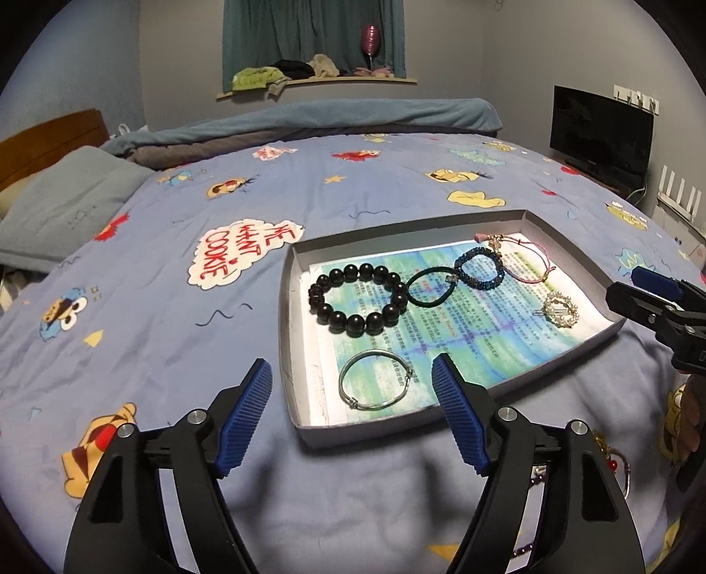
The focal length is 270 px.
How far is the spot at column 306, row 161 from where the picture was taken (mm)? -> around 645 millimetres
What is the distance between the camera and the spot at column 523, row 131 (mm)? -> around 1476 millimetres
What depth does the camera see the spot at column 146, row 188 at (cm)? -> around 61.9 centimetres
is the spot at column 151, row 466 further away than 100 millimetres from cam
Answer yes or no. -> no
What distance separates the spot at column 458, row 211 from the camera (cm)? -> around 36.5 centimetres
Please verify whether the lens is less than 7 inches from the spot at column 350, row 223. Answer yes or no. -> no
